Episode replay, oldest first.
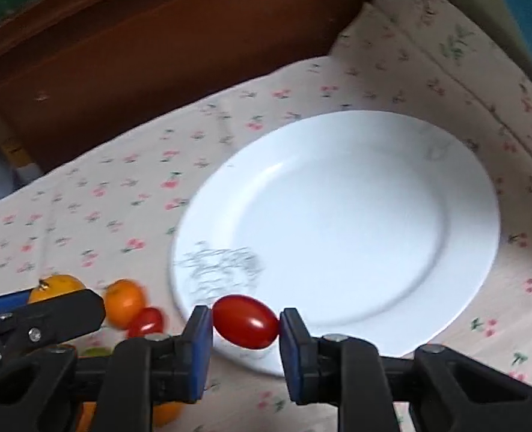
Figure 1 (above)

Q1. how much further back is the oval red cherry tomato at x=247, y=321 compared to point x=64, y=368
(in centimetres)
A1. 6.4 centimeters

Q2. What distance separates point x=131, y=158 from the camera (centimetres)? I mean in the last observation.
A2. 40.4 centimeters

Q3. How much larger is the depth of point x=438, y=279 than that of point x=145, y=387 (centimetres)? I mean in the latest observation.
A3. 14.4 centimeters

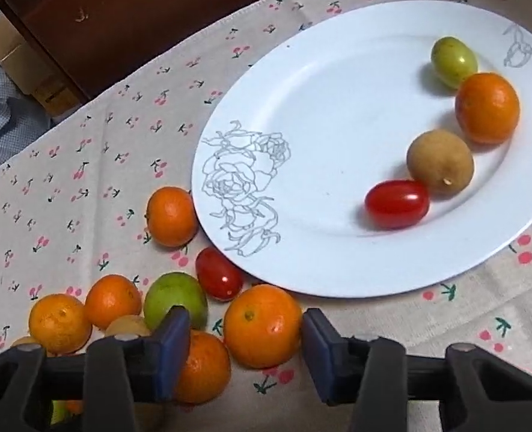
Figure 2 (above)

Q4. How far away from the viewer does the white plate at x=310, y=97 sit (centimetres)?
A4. 25.7 centimeters

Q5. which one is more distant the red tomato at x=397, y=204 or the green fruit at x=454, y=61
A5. The green fruit

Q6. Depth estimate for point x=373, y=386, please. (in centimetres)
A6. 7.7 centimeters

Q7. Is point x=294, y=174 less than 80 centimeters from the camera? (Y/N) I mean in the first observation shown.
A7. Y

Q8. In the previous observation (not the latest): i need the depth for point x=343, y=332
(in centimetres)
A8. 21.6 centimeters

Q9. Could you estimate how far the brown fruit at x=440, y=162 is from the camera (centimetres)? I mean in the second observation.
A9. 16.5 centimeters

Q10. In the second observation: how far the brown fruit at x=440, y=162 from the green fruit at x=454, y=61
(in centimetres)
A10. 6.9 centimeters

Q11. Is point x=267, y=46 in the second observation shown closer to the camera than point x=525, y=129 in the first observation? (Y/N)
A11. N

